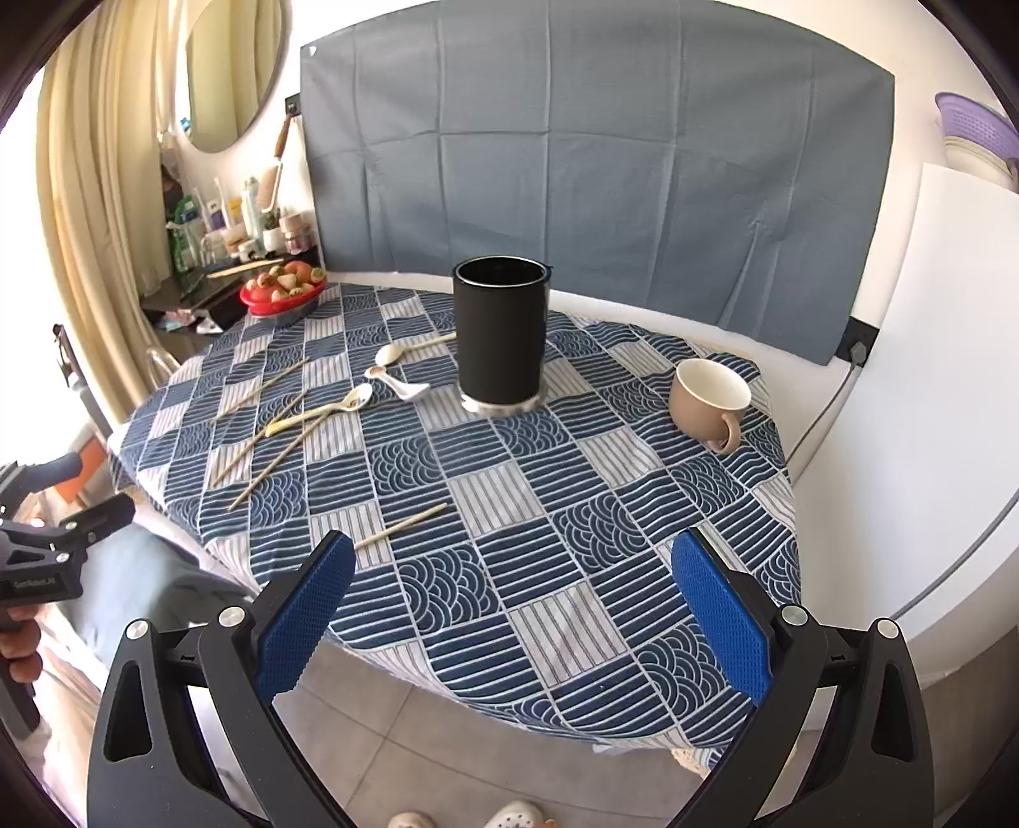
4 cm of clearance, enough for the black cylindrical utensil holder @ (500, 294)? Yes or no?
no

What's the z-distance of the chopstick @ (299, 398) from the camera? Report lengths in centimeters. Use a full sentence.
Looking through the camera, the chopstick @ (299, 398) is about 48.7 cm away.

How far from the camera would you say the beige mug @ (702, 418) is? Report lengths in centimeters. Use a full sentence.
In camera coordinates, the beige mug @ (702, 418) has a depth of 40.0 cm.

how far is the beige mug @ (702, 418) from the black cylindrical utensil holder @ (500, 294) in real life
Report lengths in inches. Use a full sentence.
The real-world distance between the black cylindrical utensil holder @ (500, 294) and the beige mug @ (702, 418) is approximately 10.0 in.

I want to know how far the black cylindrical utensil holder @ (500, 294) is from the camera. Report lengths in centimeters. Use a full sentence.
Relative to the camera, the black cylindrical utensil holder @ (500, 294) sits at a depth of 37.1 cm.

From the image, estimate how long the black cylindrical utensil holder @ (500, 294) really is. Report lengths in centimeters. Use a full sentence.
Lengthwise, the black cylindrical utensil holder @ (500, 294) comes in at around 19.2 cm.

